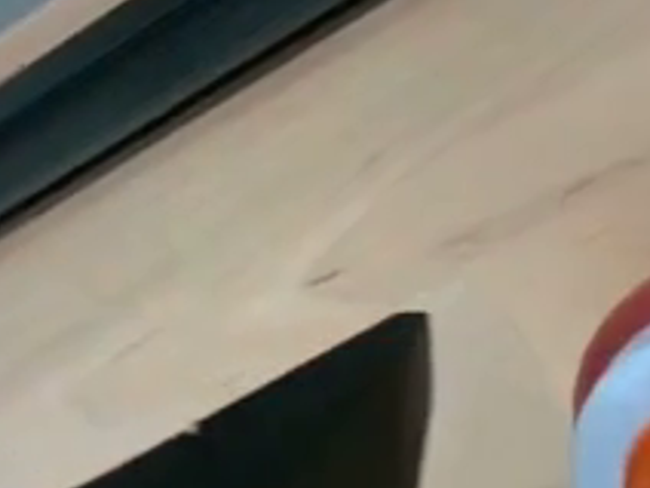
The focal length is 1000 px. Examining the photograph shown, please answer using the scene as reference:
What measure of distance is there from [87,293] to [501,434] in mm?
88

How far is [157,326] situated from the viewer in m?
0.21

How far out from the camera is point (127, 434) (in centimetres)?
21.4

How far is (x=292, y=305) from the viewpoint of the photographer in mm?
201

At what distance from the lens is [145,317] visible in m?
0.21

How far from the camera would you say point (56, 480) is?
222 millimetres

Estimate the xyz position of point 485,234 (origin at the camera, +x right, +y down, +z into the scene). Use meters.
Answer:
(0.030, -0.002, 0.185)

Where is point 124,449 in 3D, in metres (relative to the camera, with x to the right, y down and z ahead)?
(-0.038, 0.040, 0.215)

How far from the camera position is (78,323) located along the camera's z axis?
8.51 inches

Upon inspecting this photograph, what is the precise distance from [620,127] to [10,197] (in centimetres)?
11.9

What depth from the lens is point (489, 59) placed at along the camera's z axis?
18.2 cm

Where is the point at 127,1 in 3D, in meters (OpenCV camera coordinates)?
(-0.035, -0.046, 0.198)

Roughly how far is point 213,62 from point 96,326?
59mm

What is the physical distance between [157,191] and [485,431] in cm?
8.0

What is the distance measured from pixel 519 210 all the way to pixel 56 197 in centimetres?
9.5

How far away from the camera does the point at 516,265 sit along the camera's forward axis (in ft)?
0.60

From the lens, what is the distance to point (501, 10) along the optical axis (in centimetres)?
18.0
